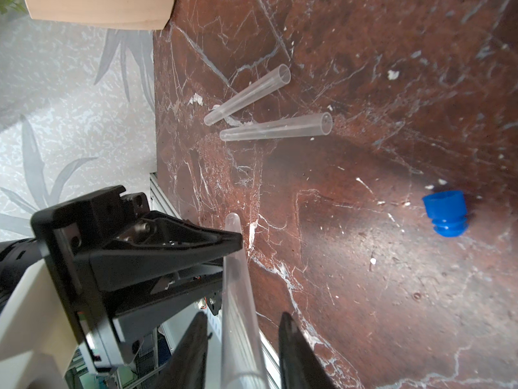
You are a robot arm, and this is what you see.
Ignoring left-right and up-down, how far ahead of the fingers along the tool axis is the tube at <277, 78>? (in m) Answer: ~0.147 m
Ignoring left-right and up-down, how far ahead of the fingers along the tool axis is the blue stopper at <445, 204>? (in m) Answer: ~0.035 m
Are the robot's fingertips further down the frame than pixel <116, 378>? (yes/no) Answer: no
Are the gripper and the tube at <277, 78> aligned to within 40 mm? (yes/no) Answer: no
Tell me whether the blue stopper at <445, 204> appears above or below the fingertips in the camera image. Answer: above
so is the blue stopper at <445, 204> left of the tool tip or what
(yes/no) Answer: no
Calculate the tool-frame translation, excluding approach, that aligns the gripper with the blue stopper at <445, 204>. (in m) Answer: right by 0.103 m and up by 0.035 m
